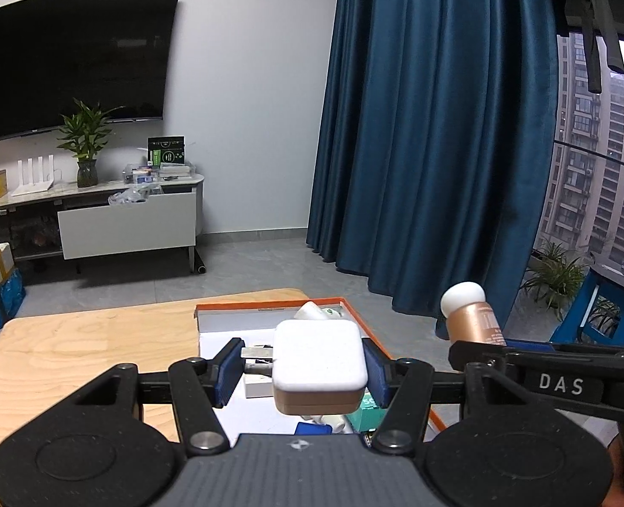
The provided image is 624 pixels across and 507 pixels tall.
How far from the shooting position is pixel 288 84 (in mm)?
1622

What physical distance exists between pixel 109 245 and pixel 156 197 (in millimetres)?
278

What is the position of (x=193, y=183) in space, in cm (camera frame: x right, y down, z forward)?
(-51.3, -31.1, 129.7)

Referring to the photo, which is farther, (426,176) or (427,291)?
(427,291)

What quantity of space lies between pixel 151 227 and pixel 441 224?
115.8 centimetres

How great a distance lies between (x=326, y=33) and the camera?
156.7 centimetres

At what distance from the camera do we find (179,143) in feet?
4.70

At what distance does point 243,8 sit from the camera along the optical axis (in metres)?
1.33

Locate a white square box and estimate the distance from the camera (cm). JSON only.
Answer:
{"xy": [319, 360], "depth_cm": 12.5}

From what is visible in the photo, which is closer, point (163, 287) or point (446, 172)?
point (446, 172)

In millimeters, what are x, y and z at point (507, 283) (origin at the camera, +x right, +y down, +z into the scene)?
(628, 87, 879)

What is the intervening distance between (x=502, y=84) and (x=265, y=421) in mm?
1145

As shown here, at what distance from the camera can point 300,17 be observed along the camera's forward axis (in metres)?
1.47

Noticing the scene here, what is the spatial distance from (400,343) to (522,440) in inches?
45.39

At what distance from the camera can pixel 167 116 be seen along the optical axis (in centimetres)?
143.0

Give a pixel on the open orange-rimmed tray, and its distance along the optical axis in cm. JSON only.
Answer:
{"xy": [348, 311], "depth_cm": 47.1}

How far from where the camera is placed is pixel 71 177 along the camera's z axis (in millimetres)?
1254

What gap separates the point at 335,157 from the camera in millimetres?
1637

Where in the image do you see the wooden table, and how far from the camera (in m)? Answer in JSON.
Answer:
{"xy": [82, 348], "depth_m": 0.351}

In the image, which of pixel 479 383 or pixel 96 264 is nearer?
pixel 479 383
